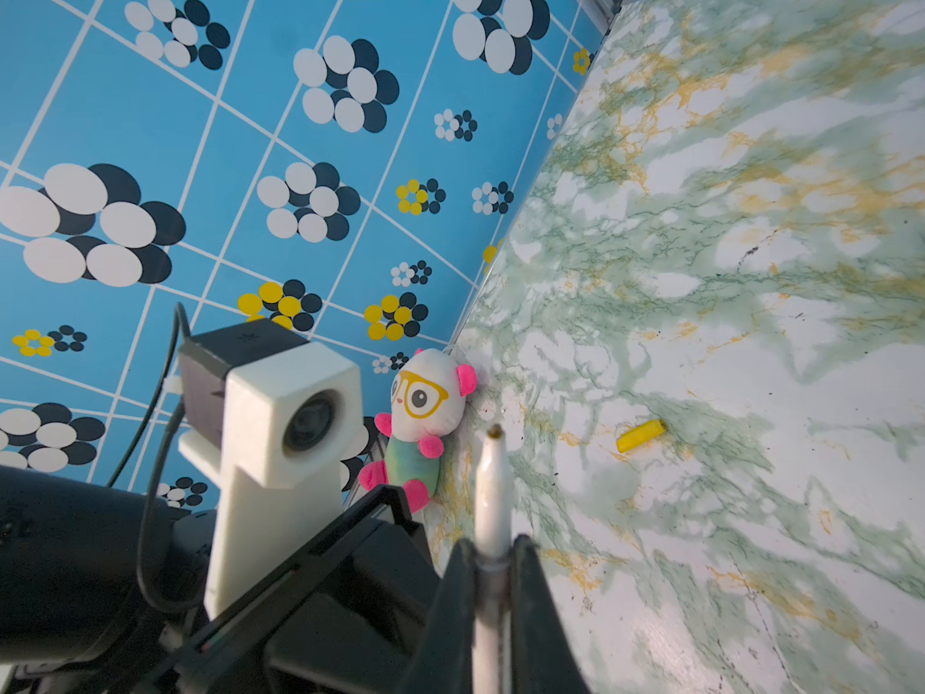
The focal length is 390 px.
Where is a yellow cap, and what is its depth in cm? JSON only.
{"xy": [639, 436], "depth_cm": 31.0}
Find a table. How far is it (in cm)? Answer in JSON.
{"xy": [800, 542], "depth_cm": 22.7}
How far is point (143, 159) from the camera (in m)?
0.40
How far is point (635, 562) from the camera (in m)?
0.29
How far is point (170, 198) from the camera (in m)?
0.42
